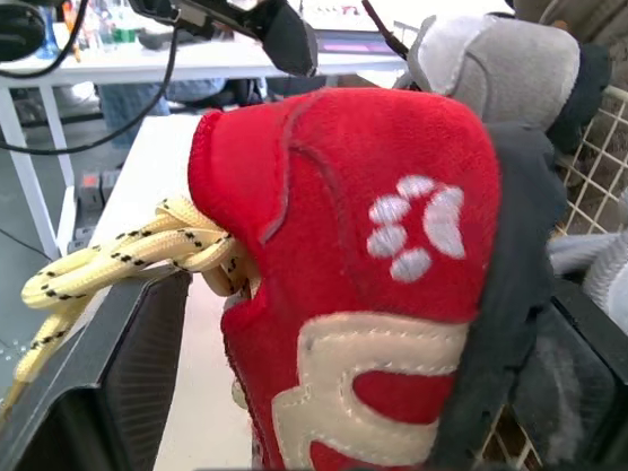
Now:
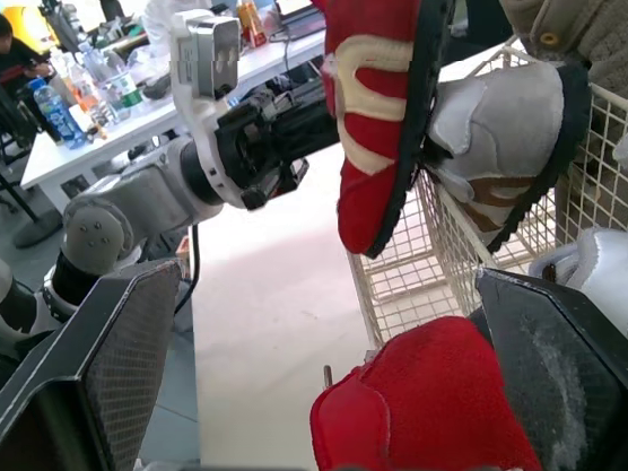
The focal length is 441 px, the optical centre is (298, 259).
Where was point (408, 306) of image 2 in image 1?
hidden
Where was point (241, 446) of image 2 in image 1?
hidden
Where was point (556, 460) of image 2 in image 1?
on the gripper
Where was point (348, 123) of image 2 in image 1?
moved
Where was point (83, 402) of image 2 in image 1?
on the gripper
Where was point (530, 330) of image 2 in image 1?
on the gripper
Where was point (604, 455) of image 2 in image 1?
on the gripper
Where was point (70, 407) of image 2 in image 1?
on the gripper
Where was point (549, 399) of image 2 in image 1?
on the gripper
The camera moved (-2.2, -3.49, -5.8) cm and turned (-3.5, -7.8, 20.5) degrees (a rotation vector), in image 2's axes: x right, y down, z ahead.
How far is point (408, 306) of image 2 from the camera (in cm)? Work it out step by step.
Same point in image 1: hidden, so can't triangulate
Estimated depth ≈ 38.0 cm
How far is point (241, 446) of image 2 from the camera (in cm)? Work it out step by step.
Same point in image 1: hidden, so can't triangulate
Estimated depth ≈ 33.8 cm
